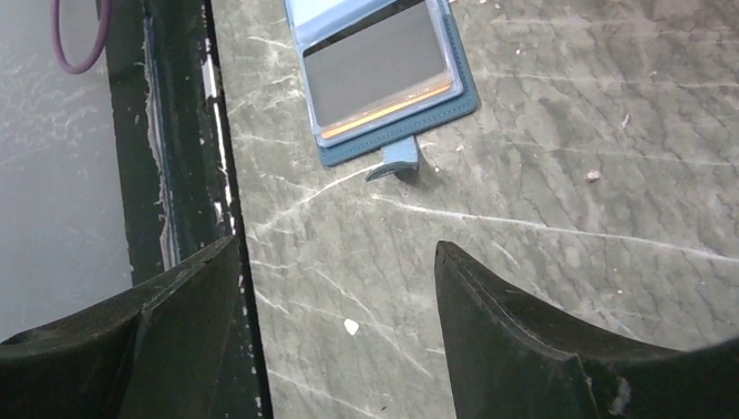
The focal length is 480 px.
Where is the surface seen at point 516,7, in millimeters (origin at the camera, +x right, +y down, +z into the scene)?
(78, -108, 254)

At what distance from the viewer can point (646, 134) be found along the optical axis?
227 millimetres

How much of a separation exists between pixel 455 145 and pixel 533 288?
8.6 cm

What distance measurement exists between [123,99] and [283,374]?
0.266 metres

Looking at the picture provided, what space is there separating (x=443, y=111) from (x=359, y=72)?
0.057 meters

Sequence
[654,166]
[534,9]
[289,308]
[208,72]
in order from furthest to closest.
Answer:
1. [208,72]
2. [289,308]
3. [534,9]
4. [654,166]

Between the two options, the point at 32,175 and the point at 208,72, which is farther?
the point at 32,175

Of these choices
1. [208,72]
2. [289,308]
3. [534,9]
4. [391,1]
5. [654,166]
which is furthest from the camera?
[208,72]

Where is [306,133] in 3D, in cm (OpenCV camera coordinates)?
(-4.2, -5.0, 31.6)

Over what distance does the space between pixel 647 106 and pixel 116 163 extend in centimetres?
38.9

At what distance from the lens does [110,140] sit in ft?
1.331

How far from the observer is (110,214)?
0.403m

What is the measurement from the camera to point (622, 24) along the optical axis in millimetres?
231

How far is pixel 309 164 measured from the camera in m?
0.314

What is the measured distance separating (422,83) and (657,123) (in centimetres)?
11.5

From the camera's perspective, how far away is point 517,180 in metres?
0.253

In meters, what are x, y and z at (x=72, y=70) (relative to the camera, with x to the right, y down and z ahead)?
(-0.278, -0.130, 0.432)

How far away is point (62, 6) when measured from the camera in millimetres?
449

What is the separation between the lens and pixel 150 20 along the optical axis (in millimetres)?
387

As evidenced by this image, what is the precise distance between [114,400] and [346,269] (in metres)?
0.228

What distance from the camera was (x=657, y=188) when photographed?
0.224m

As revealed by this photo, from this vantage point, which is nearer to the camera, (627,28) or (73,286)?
(627,28)

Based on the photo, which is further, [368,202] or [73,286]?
[73,286]
